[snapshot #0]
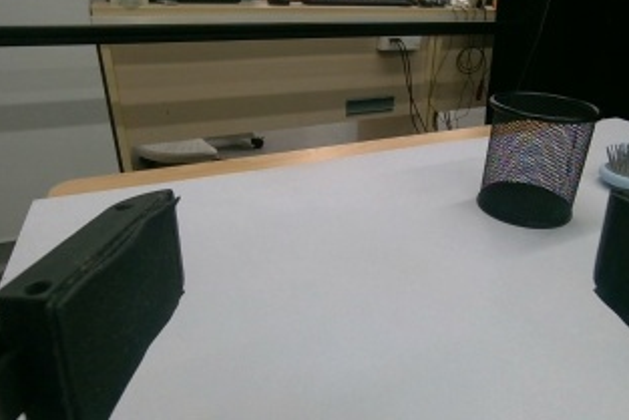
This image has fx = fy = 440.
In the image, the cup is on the right.
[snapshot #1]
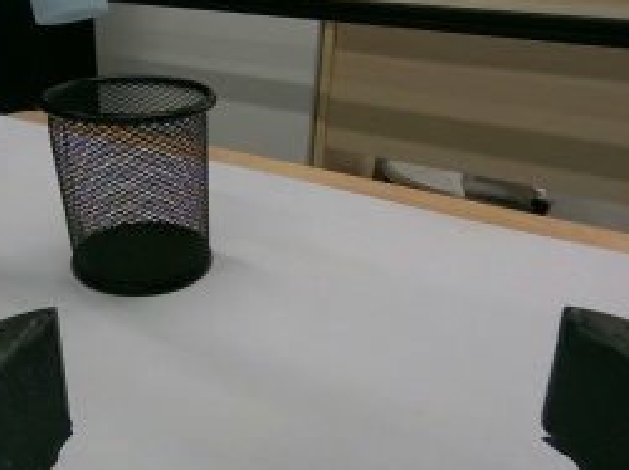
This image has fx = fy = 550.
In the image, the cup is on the left.
